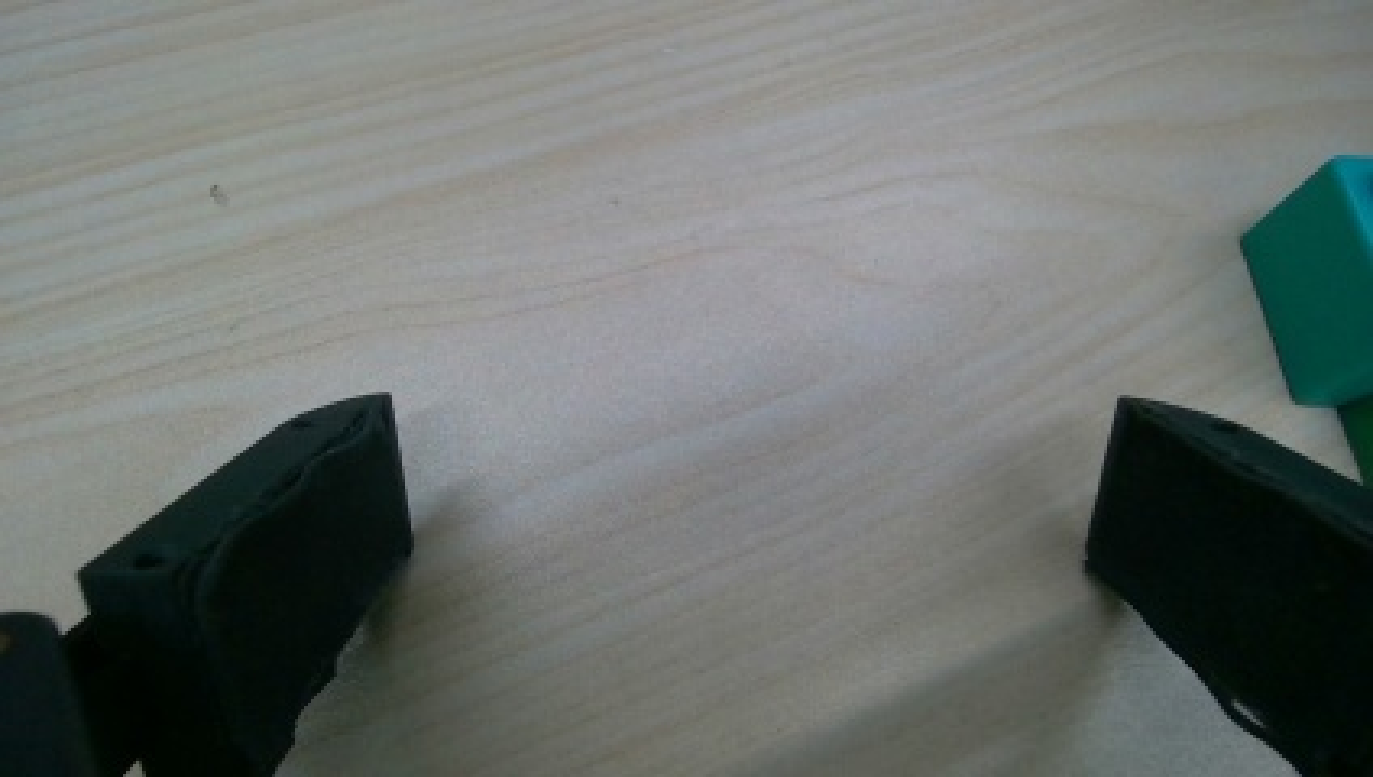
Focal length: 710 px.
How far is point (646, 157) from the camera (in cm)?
12.7
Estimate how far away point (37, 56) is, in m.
0.140
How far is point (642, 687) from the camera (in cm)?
8.8
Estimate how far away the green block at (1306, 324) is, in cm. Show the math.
Real span: about 3.3 cm
Endpoints: (1306, 182), (1306, 403)
Apparent span = 403 - 182 = 221 px
Distance from the camera = focal length * real span / apparent span = 710 * 3.3 / 221 = 10.6 cm
